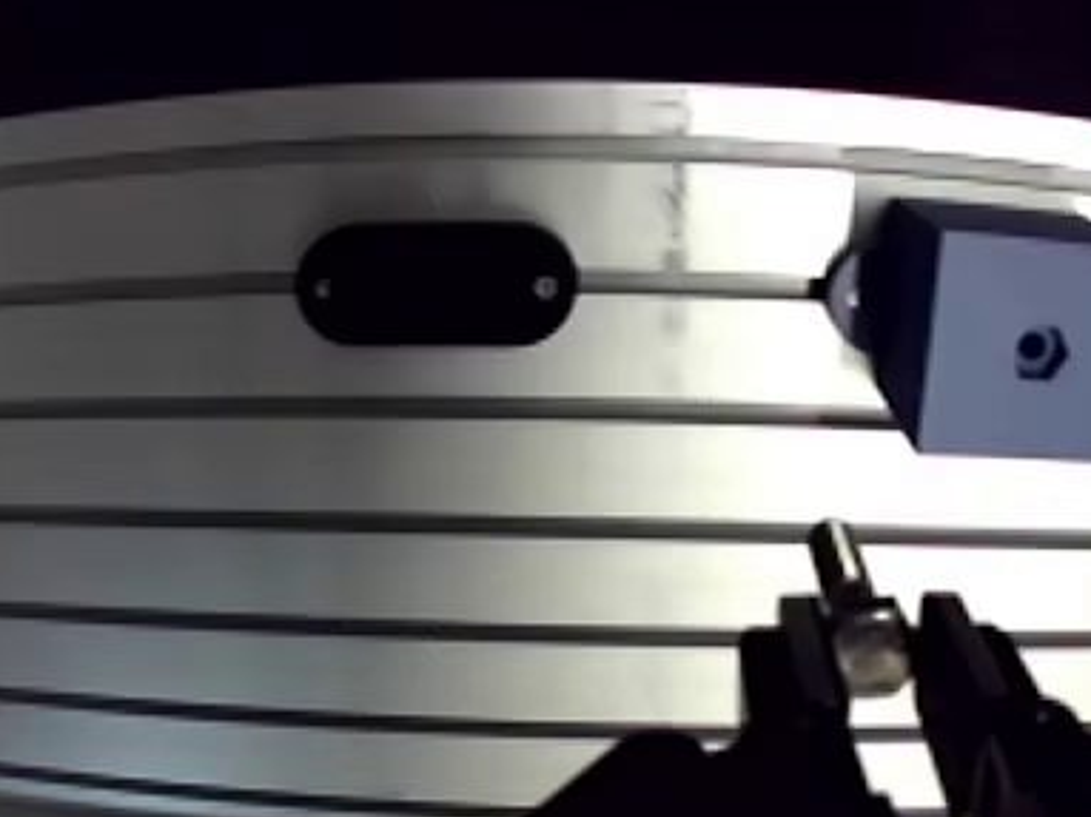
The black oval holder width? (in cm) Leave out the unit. 4.5
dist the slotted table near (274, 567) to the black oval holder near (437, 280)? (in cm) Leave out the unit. 14.9
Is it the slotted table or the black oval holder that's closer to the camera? black oval holder
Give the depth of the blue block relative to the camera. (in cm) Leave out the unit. 33.3
